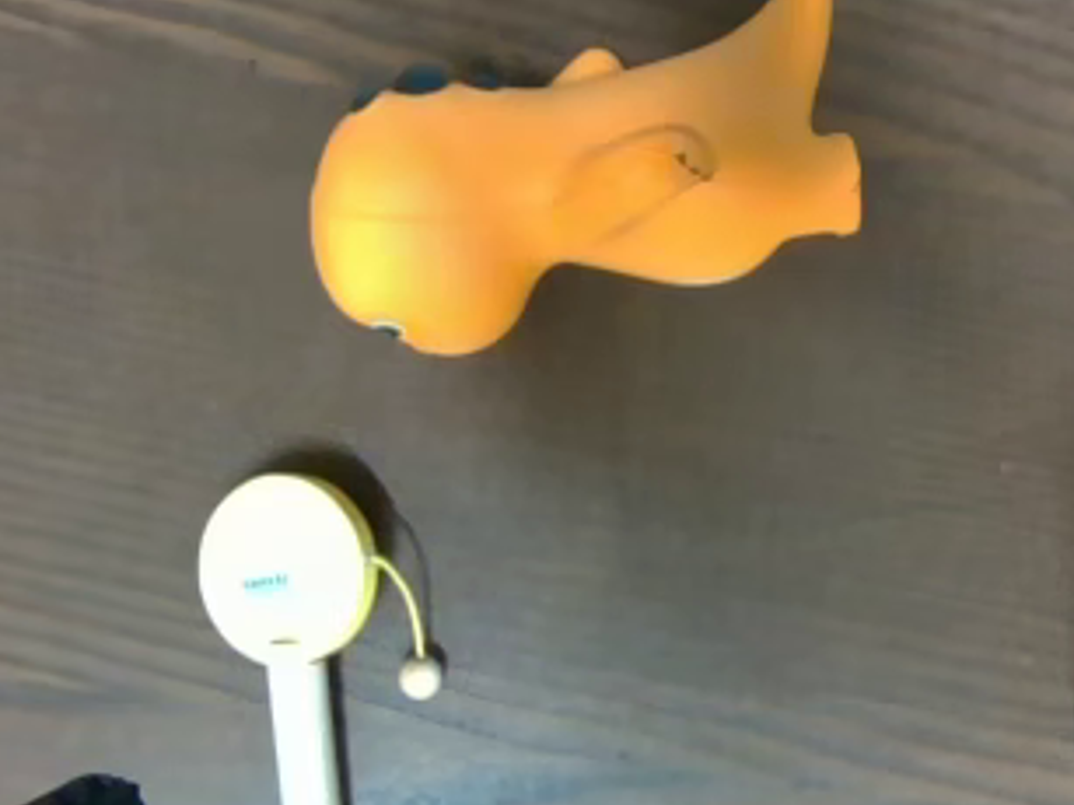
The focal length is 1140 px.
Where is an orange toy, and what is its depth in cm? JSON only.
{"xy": [645, 173], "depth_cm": 26.0}
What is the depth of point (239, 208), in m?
0.327
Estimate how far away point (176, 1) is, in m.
0.333
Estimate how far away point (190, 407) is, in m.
0.318
